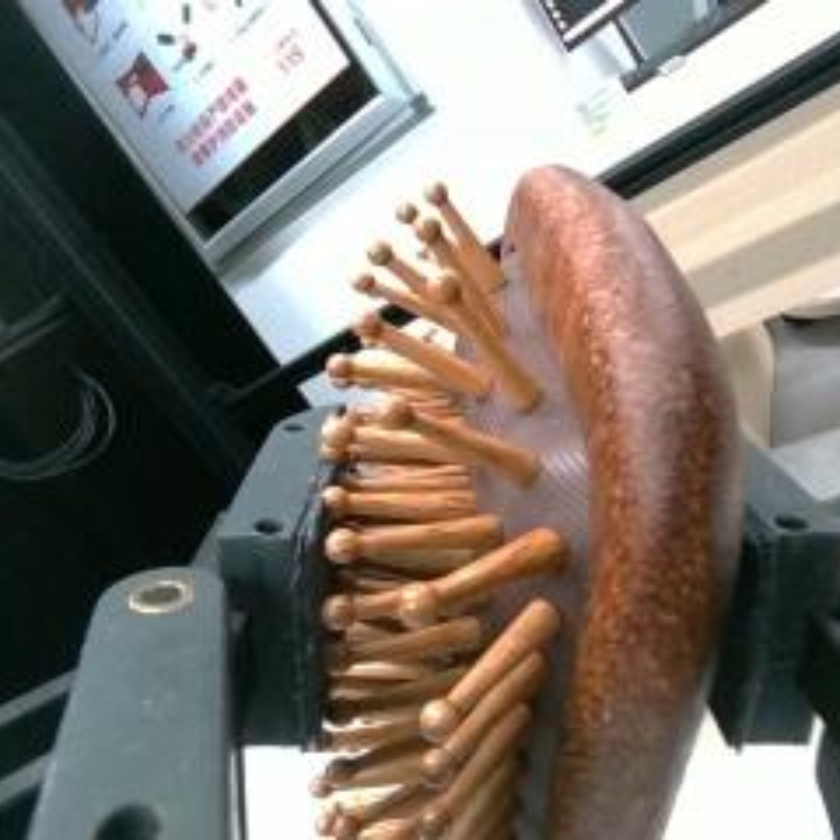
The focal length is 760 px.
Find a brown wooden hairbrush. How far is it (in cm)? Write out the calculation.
Position in the image: (523, 610)
Edge pixels: (328, 498), (741, 511)
Apparent size = sqrt((741 - 328)^2 + (511 - 498)^2) = 413 px
Real size ≈ 4.7 cm
Depth = focal length * real size / apparent size = 760 * 4.7 / 413 = 8.6 cm
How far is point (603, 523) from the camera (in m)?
0.072
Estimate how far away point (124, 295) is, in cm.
137.2
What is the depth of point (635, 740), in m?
0.070
